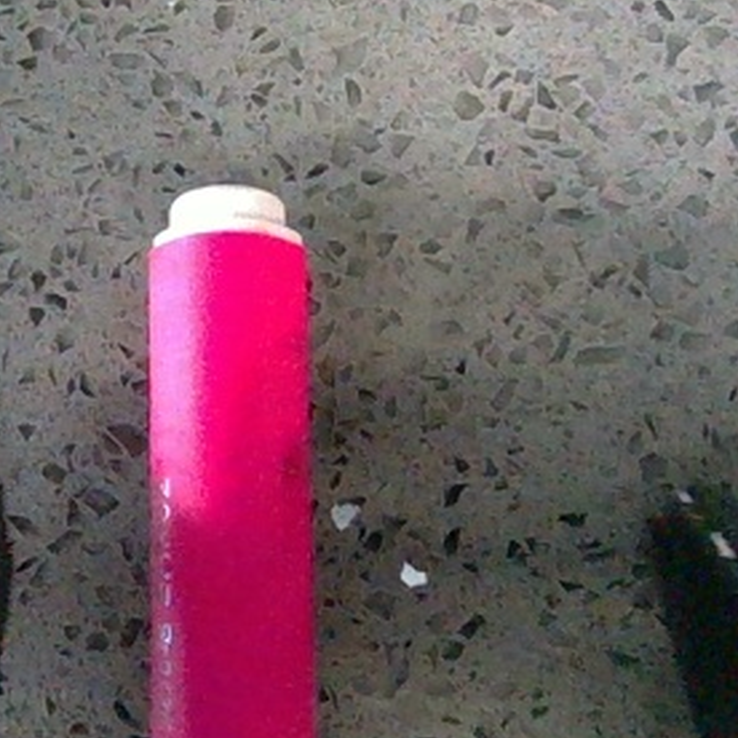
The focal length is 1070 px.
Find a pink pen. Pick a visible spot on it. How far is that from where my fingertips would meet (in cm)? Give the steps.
Where the fingertips would meet: at (312, 514), depth: about 10.0 cm
Pink pen: at (231, 282), depth: about 9.8 cm
Forward = object depth - fingertip depth = 9.8 - 10.0 = -0.2 cm
Right of the fingertips: about -0.8 cm
Down from the fingertips: about -2.2 cm
Straight-line distance = sqrt(forward^2 + right^2 + down^2) = sqrt((-0.2)^2 + (-0.8)^2 + (-2.2)^2) = 2.3 cm
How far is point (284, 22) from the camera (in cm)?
11.6
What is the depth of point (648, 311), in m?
0.10
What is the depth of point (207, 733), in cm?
9.3
